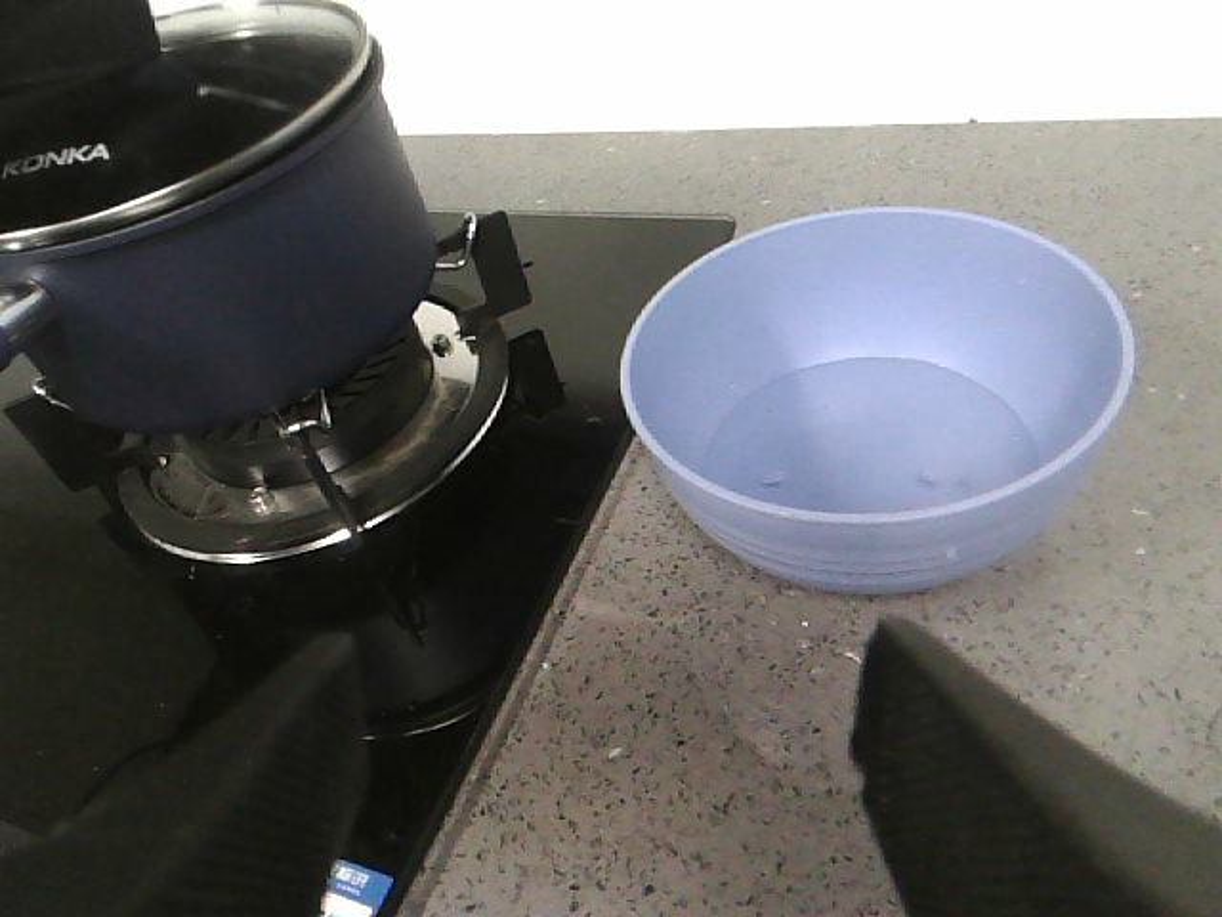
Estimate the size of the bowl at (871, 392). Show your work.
True span ≈ 13.6 cm
Opposite edges: (625, 401), (1123, 401)
Apparent span = 1123 − 625 = 498 px
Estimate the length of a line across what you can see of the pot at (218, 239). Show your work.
True span ≈ 12.3 cm
Opposite edges: (146, 61), (251, 415)
Apparent span = √((251 − 146)² + (415 − 61)²) = 369 px
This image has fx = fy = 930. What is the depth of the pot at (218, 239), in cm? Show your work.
Depth = focal length × true span ÷ apparent span = 930 × 12.3 ÷ 369 = 31.0 cm
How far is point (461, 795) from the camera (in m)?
0.282
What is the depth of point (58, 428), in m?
0.386
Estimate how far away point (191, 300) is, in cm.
29.8
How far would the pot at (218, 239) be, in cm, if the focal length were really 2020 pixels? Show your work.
Depth = focal length × true span ÷ apparent span = 2020 × 12.3 ÷ 369 = 67.3 cm
